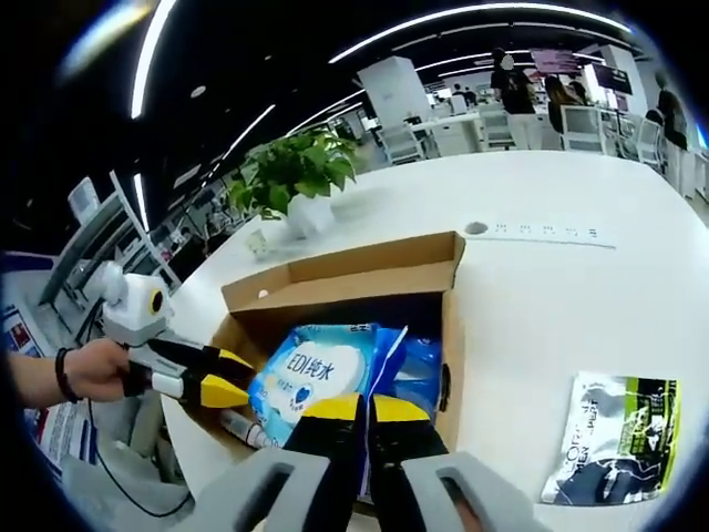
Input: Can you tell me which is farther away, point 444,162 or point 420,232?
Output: point 444,162
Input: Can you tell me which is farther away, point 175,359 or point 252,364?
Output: point 252,364
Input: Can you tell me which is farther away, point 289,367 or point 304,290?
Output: point 304,290
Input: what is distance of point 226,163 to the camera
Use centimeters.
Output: 463.5 cm
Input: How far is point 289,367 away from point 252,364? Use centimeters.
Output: 17.9 cm
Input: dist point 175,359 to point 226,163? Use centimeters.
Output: 639.5 cm
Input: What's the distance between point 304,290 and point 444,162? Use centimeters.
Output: 74.8 cm
